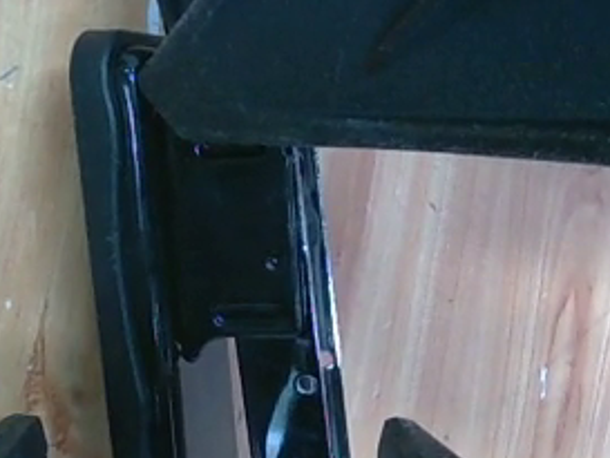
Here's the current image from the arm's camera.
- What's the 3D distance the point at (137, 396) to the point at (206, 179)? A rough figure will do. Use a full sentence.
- The direct distance between the point at (137, 396) and the point at (206, 179) works out to 4cm.
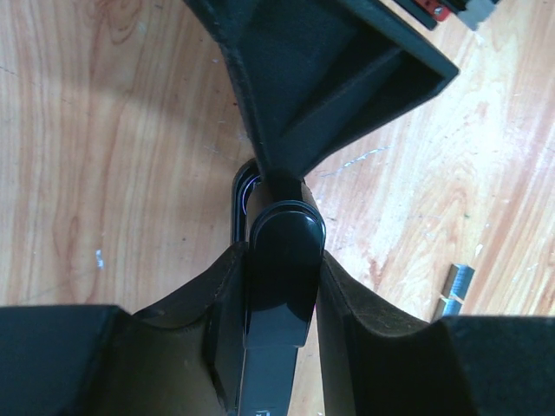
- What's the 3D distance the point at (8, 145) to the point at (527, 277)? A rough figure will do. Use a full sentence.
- The direct distance between the point at (8, 145) and the point at (527, 277) works out to 31cm.
